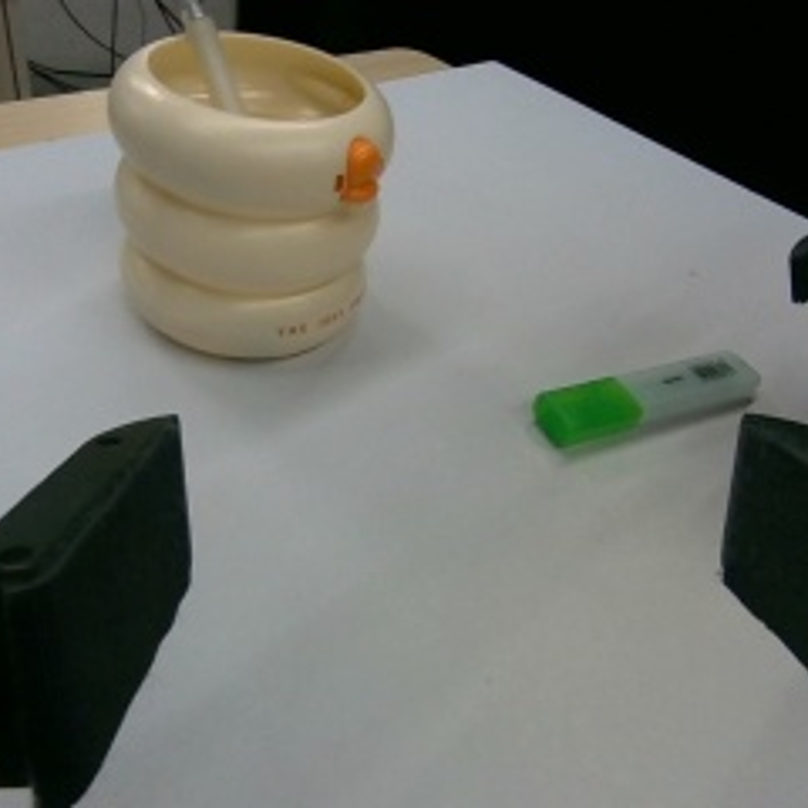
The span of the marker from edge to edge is 2.5 cm.
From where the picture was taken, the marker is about 30.8 cm away.
